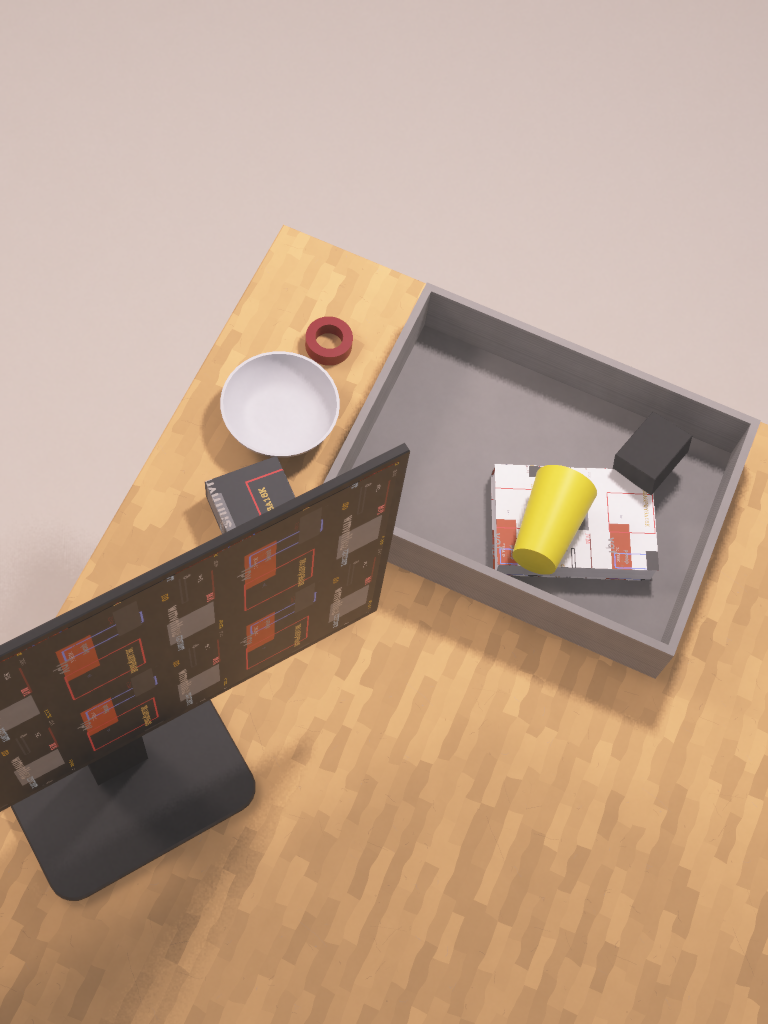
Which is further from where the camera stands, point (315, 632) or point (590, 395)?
point (590, 395)

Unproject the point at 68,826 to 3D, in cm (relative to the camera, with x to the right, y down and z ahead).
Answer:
(-30.7, 30.6, 139.3)

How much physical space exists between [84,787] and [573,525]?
560 mm

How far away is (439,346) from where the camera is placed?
5.442 ft

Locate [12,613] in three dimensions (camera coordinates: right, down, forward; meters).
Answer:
(-0.608, 0.166, 2.341)

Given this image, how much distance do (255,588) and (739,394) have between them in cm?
168.2

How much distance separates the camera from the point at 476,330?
5.358 feet

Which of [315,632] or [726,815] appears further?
[726,815]

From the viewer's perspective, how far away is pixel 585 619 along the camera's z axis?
1.459m

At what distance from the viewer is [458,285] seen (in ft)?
8.768

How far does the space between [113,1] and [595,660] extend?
6.478ft

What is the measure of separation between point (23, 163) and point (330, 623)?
1.695m

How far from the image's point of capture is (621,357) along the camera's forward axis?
2.635 meters

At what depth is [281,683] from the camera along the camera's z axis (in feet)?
4.854

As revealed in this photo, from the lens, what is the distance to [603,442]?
1.623 meters

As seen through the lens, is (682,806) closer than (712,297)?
Yes

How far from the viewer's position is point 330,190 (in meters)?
2.740
